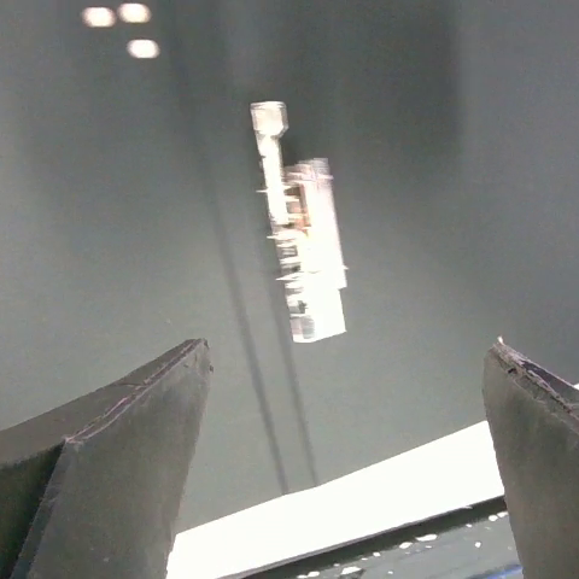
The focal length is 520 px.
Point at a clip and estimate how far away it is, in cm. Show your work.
Position in the image: (304, 241)
Edge pixels: (282, 102), (320, 339)
Apparent span = √((320 − 282)² + (339 − 102)²) = 240 px
True span ≈ 13.4 cm
Depth = focal length × true span / apparent span = 520 × 13.4 / 240 = 29.0 cm
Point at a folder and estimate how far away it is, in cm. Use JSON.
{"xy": [4, 241], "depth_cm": 24.1}
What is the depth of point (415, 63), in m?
0.281
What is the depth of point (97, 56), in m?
0.231
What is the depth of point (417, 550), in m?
0.394
